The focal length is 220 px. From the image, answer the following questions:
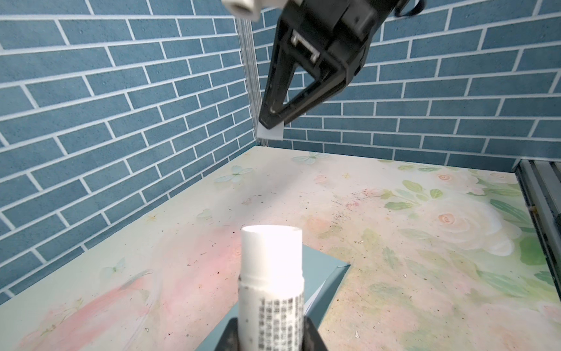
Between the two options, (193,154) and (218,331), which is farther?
(193,154)

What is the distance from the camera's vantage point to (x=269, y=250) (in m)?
0.071

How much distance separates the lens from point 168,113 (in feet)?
1.884

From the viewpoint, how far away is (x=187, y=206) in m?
0.531

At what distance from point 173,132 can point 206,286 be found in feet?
1.378

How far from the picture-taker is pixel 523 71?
48.0 cm

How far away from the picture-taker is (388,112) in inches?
25.00

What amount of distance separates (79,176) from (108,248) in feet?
0.496

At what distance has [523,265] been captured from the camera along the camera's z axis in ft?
1.001

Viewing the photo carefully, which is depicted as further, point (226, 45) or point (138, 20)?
point (226, 45)

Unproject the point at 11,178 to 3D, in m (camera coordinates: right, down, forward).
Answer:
(-0.467, 0.003, 0.354)

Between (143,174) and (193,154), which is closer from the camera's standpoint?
(143,174)

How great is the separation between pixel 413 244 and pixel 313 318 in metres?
0.205

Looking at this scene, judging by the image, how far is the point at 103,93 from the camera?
1.492ft

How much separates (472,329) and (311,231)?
238 millimetres

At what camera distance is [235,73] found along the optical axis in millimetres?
756

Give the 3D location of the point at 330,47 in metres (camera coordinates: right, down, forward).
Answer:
(0.036, -0.086, 0.174)

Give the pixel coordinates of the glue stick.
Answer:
(270, 308)
